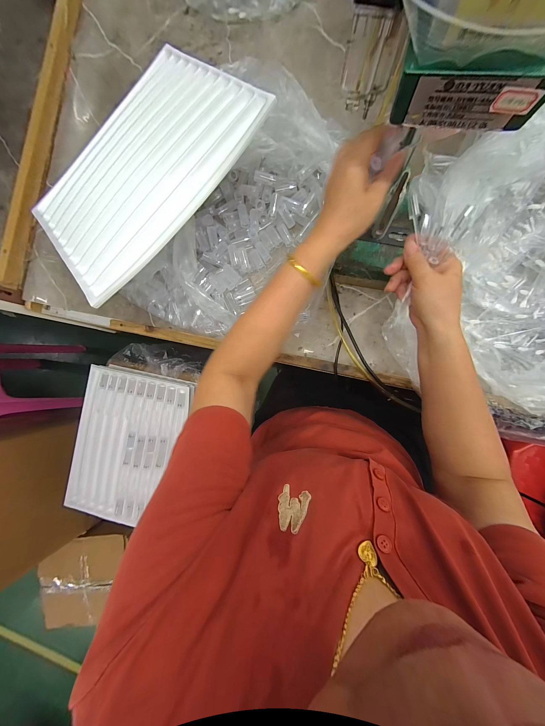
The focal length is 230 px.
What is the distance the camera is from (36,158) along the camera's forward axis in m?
0.507

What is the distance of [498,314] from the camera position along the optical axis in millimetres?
386

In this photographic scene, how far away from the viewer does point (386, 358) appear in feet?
1.394

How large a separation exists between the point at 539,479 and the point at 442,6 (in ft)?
2.532

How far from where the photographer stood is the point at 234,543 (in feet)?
0.556

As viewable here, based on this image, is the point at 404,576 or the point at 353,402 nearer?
the point at 404,576

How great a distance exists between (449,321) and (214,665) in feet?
1.167

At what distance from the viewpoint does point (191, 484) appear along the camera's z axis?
0.197 meters

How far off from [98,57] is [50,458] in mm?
1158

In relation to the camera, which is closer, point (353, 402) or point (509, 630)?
point (509, 630)

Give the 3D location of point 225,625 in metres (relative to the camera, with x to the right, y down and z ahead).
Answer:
(-0.027, 0.154, 0.136)

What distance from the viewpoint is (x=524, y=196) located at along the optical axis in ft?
1.064

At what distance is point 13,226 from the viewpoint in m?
0.505

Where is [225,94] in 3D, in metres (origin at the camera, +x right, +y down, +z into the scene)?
(-0.070, -0.400, 0.347)

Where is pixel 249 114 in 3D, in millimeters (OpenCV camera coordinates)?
(-33, -351, 330)

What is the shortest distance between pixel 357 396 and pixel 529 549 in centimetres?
39.5

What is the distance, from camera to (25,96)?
0.539m

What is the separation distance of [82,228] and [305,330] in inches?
16.88

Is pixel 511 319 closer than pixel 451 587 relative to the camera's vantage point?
No

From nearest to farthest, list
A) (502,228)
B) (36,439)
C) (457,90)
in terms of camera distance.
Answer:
1. (457,90)
2. (502,228)
3. (36,439)

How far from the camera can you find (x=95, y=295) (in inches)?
13.84

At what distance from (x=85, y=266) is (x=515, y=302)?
69.2 cm

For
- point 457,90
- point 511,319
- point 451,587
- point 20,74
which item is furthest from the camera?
point 20,74
